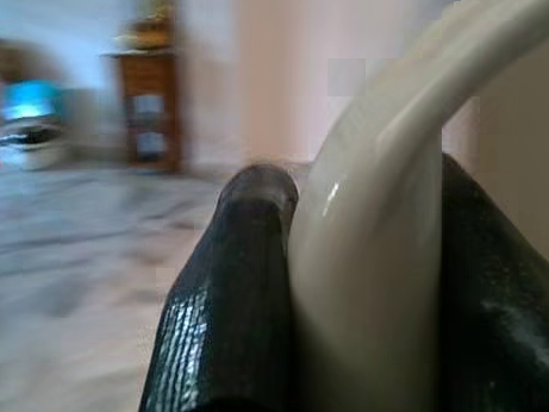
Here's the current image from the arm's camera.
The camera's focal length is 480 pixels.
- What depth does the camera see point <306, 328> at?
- 6.1 centimetres
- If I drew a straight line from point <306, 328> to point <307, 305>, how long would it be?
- 0.3 centimetres
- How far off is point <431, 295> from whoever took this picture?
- 6.0 centimetres
